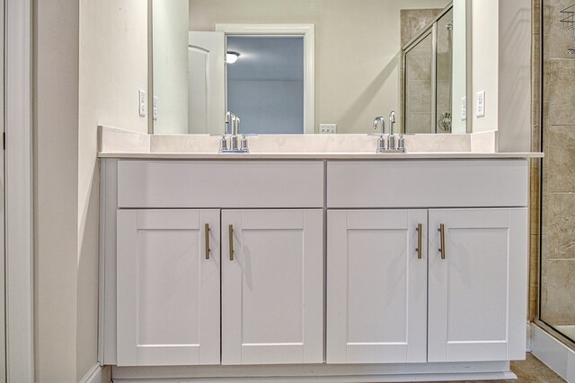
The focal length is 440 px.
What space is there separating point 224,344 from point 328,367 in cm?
40

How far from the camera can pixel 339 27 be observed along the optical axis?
2082 millimetres

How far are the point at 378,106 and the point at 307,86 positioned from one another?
1.13ft

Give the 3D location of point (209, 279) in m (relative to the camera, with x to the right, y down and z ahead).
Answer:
(-0.27, 0.31, 1.54)

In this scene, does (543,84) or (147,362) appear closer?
(147,362)

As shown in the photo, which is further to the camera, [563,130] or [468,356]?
[563,130]

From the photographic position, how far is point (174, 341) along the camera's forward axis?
1.54 metres

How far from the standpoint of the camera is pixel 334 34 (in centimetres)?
208

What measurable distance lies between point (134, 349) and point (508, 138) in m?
1.63

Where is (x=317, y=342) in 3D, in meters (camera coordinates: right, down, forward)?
(0.11, 0.53, 1.57)

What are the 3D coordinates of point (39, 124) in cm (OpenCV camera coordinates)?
(-74, -20, 132)

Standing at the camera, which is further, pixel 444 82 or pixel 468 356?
pixel 444 82

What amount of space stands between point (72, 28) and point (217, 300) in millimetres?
996

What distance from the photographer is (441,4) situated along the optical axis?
2086mm

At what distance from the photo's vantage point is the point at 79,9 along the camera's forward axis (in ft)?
4.49

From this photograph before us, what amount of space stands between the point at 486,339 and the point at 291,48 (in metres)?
1.47

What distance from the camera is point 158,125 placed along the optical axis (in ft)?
6.75

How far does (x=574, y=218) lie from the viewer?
202 cm

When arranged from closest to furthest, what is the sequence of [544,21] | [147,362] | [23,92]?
[23,92]
[147,362]
[544,21]

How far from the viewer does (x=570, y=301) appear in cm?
201

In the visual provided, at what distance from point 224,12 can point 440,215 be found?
1346mm

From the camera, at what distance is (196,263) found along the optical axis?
1540 mm

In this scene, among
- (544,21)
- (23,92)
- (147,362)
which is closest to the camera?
(23,92)
